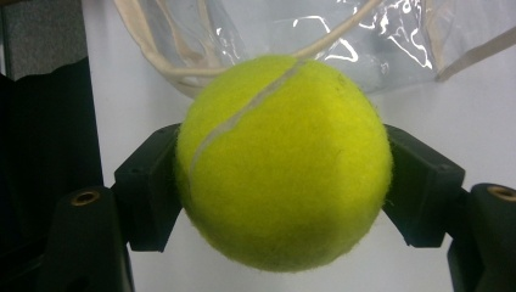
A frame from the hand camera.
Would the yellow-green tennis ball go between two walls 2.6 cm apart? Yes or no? No.
